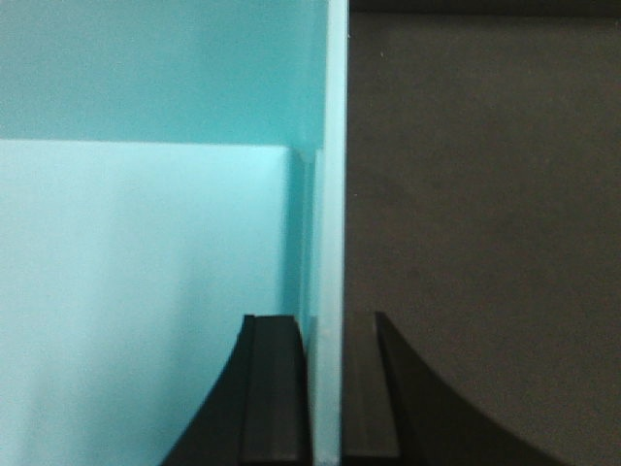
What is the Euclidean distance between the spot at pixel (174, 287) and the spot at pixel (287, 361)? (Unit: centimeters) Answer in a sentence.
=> In the real scene, the spot at pixel (174, 287) and the spot at pixel (287, 361) are separated by 11.9 centimeters, point to point.
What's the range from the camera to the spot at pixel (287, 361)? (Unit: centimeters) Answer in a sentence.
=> The distance from the camera to the spot at pixel (287, 361) comes out to 9.6 centimeters.
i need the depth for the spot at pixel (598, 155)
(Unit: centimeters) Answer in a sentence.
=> In camera coordinates, the spot at pixel (598, 155) has a depth of 63.4 centimeters.
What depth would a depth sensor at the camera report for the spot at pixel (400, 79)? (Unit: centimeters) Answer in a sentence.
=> The distance from the camera to the spot at pixel (400, 79) is 71.8 centimeters.
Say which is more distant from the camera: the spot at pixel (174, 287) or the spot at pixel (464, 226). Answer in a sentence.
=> Of the spot at pixel (174, 287) and the spot at pixel (464, 226), the one farther from the camera is the spot at pixel (464, 226).
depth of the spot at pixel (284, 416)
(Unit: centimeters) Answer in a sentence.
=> In camera coordinates, the spot at pixel (284, 416) has a depth of 8.1 centimeters.
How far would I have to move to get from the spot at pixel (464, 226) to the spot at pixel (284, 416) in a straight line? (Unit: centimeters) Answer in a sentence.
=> Taking depth into account, the spot at pixel (464, 226) and the spot at pixel (284, 416) are 52.0 centimeters apart.
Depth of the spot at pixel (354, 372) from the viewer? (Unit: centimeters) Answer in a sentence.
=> Along the camera's viewing axis, the spot at pixel (354, 372) is 9.0 centimeters out.
